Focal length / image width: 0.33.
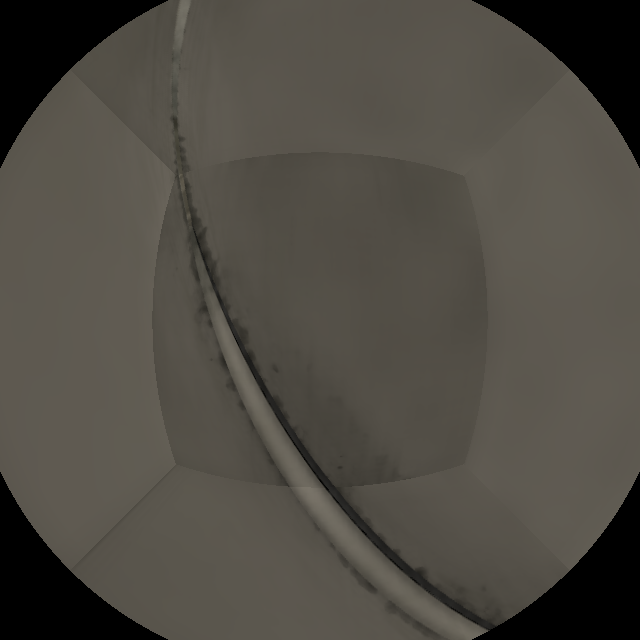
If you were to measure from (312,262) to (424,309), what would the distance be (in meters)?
0.07

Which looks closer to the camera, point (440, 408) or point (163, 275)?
point (440, 408)

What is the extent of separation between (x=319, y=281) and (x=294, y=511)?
47.1 cm

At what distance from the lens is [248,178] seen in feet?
0.51

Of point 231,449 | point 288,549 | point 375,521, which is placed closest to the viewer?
point 288,549

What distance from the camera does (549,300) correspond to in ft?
0.10

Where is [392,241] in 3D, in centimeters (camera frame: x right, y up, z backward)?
(2.5, 2.7, -6.7)

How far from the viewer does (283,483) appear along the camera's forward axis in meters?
0.49

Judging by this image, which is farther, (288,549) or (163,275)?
(163,275)

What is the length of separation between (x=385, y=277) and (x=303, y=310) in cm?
9.0

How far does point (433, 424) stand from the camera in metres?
0.08

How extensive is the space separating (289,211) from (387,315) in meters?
0.09

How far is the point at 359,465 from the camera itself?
199 mm

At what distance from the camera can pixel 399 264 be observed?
6.9cm

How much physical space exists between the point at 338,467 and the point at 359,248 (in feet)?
1.17

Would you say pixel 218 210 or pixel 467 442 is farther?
pixel 218 210

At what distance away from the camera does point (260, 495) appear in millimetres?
195

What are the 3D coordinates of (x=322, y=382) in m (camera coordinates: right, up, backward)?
(0.002, -0.056, -0.187)

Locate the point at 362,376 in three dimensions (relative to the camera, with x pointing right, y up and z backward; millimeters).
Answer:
(25, -33, -121)

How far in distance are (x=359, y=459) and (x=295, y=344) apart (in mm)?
141

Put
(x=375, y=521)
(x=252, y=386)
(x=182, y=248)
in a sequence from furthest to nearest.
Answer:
(x=252, y=386), (x=182, y=248), (x=375, y=521)

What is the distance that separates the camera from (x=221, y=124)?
0.17 m

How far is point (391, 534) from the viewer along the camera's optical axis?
0.758ft
